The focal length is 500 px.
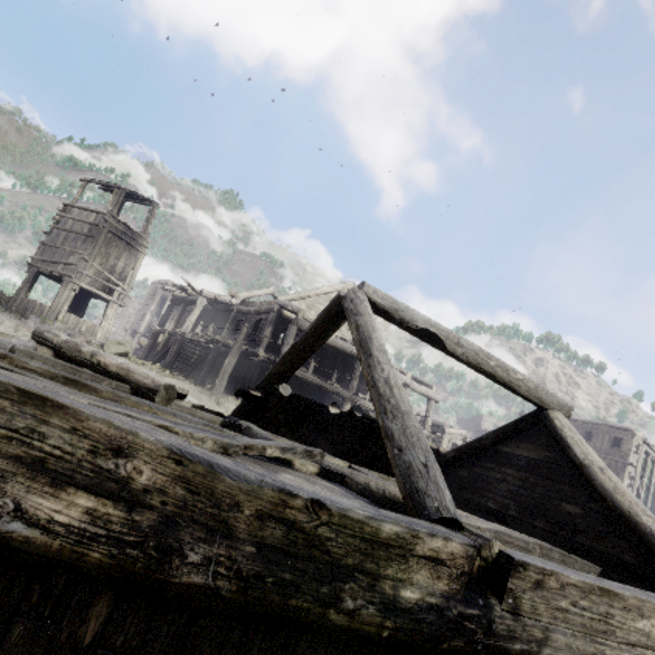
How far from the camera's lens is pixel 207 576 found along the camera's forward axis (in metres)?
2.90

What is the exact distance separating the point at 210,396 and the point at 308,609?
59.8ft

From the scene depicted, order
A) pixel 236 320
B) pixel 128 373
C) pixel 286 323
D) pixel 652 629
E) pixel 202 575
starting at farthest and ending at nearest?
1. pixel 236 320
2. pixel 286 323
3. pixel 128 373
4. pixel 652 629
5. pixel 202 575

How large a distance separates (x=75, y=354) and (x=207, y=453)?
804 centimetres

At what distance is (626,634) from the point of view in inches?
166

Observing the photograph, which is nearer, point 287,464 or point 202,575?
point 202,575

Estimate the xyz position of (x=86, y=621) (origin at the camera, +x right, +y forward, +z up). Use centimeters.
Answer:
(-135, 273, -166)

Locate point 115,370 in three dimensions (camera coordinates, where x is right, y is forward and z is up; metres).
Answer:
(-3.97, 9.29, -0.82)

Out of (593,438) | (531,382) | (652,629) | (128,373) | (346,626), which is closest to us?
(346,626)

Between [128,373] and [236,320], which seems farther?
[236,320]

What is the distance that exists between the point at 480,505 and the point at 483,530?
4114 mm

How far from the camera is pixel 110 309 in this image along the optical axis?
90.7 ft

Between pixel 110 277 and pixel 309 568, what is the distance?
26790mm

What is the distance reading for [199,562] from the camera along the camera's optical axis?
2.89 meters

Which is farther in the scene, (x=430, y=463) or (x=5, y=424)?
(x=430, y=463)

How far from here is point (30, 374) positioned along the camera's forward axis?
466 cm

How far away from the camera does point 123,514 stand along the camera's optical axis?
2814 mm

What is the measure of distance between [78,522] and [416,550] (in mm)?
2271

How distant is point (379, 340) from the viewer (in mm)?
7097

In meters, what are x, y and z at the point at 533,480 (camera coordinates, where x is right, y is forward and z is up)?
(3.95, 9.42, -2.95)

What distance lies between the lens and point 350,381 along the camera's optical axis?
25.9 m

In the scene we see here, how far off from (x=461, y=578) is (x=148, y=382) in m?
6.59

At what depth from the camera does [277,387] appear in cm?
1059
